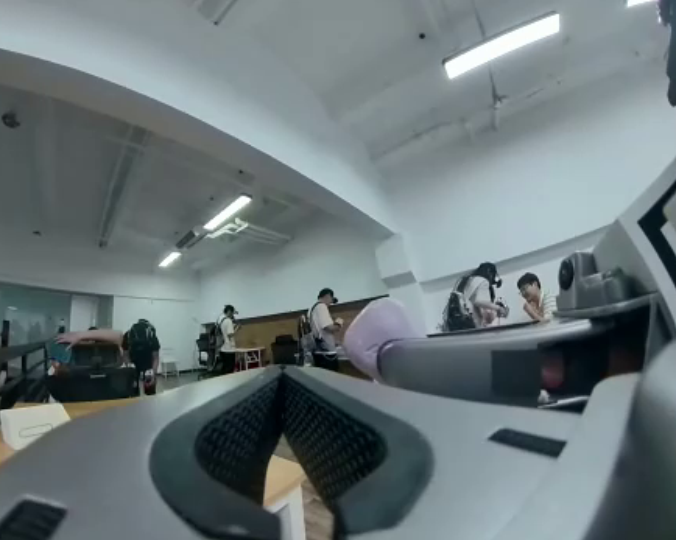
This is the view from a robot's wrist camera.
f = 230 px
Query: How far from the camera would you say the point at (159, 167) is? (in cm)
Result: around 251.7 centimetres
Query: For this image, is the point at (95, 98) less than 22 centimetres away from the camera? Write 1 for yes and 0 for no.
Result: 0
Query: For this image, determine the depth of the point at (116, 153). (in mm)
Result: around 2052 millimetres
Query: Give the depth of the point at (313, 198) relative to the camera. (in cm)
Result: around 188.4 centimetres
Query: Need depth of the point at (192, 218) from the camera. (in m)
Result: around 3.997 metres
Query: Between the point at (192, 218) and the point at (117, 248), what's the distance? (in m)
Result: around 2.769 metres
